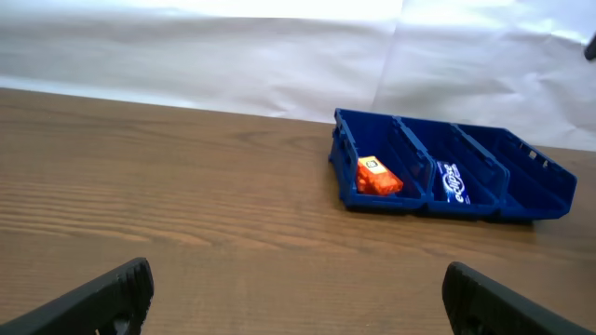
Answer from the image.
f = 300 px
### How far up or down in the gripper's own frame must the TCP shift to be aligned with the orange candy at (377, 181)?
It's 114 millimeters down.

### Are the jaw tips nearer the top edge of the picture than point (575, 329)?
Yes.

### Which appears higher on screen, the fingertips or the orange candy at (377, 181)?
The orange candy at (377, 181) is higher in the shot.

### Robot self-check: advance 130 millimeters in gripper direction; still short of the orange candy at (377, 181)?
yes

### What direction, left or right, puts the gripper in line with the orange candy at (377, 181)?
My answer: right.

